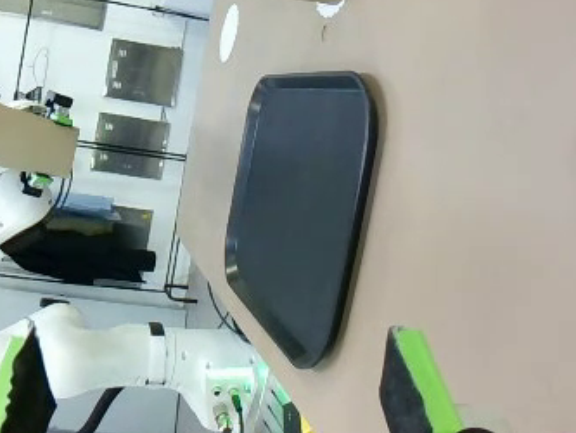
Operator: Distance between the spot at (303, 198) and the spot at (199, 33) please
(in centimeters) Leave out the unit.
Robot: 393.2
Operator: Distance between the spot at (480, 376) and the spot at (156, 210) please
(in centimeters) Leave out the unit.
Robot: 416.3
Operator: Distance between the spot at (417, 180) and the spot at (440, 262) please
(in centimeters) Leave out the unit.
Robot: 6.5
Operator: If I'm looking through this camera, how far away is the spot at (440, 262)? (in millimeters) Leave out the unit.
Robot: 401
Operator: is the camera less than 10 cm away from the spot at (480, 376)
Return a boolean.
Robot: false
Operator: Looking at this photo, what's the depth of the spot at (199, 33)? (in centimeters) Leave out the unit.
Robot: 428.0
